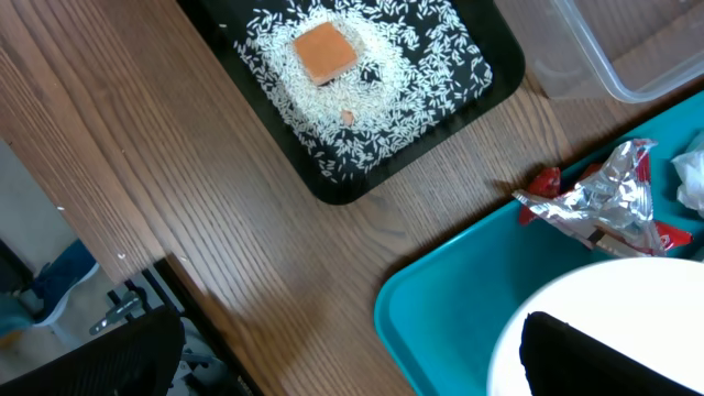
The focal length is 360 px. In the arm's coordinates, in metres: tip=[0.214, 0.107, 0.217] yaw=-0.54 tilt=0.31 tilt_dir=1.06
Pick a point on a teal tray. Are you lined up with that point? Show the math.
Teal tray: at (448, 301)
Spot straight below the gripper: (354, 200)
Gap right in the image ~ 0.087 m
Gap up in the image ~ -0.095 m
Image right, in the arm's axes = (cos(yaw), sin(yaw)) = (cos(-0.54), sin(-0.54)) = (0.858, -0.514)
Image up, in the arm's axes = (-sin(yaw), cos(yaw)) = (0.514, 0.858)
Move = gap right * image right + gap up * image up = 0.087 * (0.858, -0.514) + (-0.095) * (0.514, 0.858) = (0.026, -0.126) m
New position = tip + move = (0.214, 0.107) + (0.026, -0.126) = (0.240, -0.019) m
Length of the move = sqrt(0.026**2 + (-0.126)**2) = 0.129 m
Lined up (within 0.02 m)? 0.129 >= 0.02, so no
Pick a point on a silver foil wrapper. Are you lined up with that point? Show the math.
Silver foil wrapper: at (600, 212)
Spot straight below the gripper: (354, 200)
Gap right in the image ~ 0.197 m
Gap up in the image ~ -0.004 m
Image right, in the arm's axes = (cos(yaw), sin(yaw)) = (cos(-0.54), sin(-0.54)) = (0.858, -0.514)
Image up, in the arm's axes = (-sin(yaw), cos(yaw)) = (0.514, 0.858)
Move = gap right * image right + gap up * image up = 0.197 * (0.858, -0.514) + (-0.004) * (0.514, 0.858) = (0.167, -0.105) m
New position = tip + move = (0.214, 0.107) + (0.167, -0.105) = (0.381, 0.002) m
Length of the move = sqrt(0.167**2 + (-0.105)**2) = 0.197 m
Lined up (within 0.02 m)? 0.197 >= 0.02, so no
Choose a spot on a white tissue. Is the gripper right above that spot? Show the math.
White tissue: at (683, 166)
Spot straight below the gripper: (354, 200)
Gap right in the image ~ 0.268 m
Gap up in the image ~ 0.033 m
Image right, in the arm's axes = (cos(yaw), sin(yaw)) = (cos(-0.54), sin(-0.54)) = (0.858, -0.514)
Image up, in the arm's axes = (-sin(yaw), cos(yaw)) = (0.514, 0.858)
Move = gap right * image right + gap up * image up = 0.268 * (0.858, -0.514) + 0.033 * (0.514, 0.858) = (0.247, -0.109) m
New position = tip + move = (0.214, 0.107) + (0.247, -0.109) = (0.461, -0.002) m
Length of the move = sqrt(0.247**2 + (-0.109)**2) = 0.270 m
Lined up (within 0.02 m)? 0.270 >= 0.02, so no
